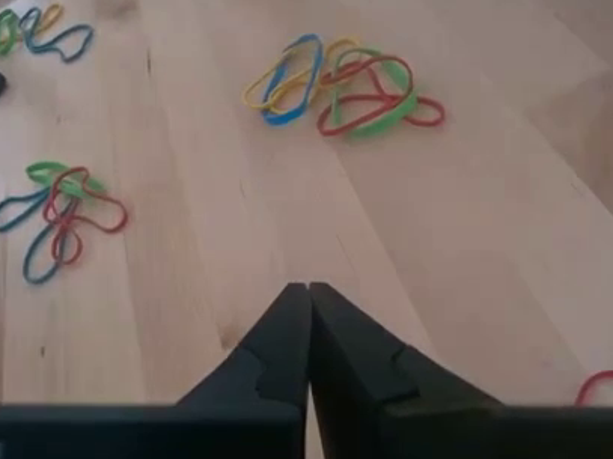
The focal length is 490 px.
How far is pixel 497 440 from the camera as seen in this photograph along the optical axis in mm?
40

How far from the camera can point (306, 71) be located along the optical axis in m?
0.32

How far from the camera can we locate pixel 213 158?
1.015 feet

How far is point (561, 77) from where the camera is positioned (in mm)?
265

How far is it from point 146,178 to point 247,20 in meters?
0.15

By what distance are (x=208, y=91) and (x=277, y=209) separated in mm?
122

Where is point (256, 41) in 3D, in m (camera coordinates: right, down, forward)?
(-0.037, -0.136, 0.353)

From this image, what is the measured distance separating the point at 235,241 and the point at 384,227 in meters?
0.08

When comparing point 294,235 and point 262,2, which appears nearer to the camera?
point 294,235

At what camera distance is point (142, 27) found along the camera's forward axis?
40.9 cm

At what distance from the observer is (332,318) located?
0.09 meters

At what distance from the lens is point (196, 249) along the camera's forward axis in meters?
0.28

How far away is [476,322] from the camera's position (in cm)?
21.7

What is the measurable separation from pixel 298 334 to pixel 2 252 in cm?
33.0

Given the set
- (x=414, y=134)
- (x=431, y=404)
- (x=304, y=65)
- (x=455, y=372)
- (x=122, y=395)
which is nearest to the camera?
(x=431, y=404)

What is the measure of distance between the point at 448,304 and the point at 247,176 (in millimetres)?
137

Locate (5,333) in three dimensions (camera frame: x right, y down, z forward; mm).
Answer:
(-190, 66, 291)

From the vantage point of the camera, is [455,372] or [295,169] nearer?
[455,372]

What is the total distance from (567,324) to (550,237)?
0.131 ft

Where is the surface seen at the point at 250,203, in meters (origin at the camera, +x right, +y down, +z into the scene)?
(-0.033, -0.015, 0.284)

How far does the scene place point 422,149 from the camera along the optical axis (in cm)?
26.8

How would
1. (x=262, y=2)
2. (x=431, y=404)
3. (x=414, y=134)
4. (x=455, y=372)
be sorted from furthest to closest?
(x=262, y=2), (x=414, y=134), (x=455, y=372), (x=431, y=404)

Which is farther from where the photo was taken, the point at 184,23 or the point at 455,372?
the point at 184,23
